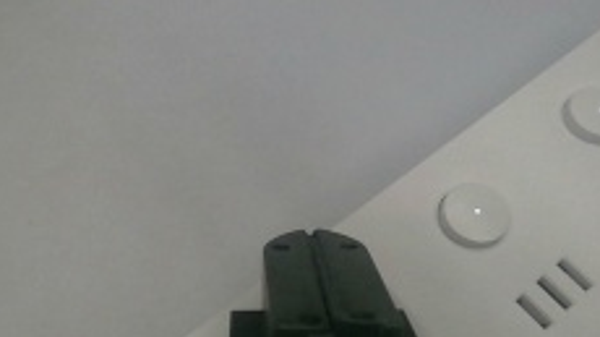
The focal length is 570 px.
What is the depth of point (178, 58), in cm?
17.5
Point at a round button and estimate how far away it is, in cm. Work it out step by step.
Location: (473, 205)
Opposite edges: (450, 191), (498, 239)
Apparent span = √((498 - 450)² + (239 - 191)²) = 68 px
True span ≈ 1.3 cm
Depth = focal length × true span / apparent span = 570 × 1.3 / 68 = 10.9 cm
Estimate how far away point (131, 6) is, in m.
0.184
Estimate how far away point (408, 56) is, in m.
0.175
